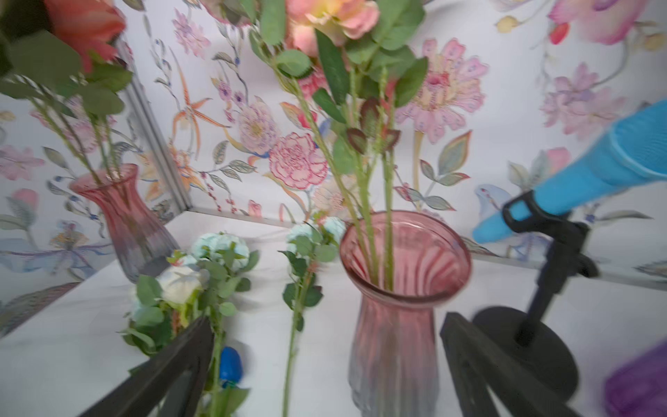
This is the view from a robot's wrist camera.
Operator: if the hand moves 30 mm straight ahead, does it still fall short of the vase located at 392,377
Robot: yes
Operator: sideways + vertical offset from gripper axis to the large leaf located at 330,52
Robot: Move the gripper 2 mm right and 101 mm up.
Operator: From the fingertips, how far forward (along the gripper axis) is the large leaf located at 330,52?
Robot: The large leaf located at 330,52: 133 mm.
Operator: I'm trying to aim at the vase located at 392,377 — tell me the sideways and up/down shift.
Robot: Needs 59 mm right and 137 mm down to point at the vase located at 392,377.
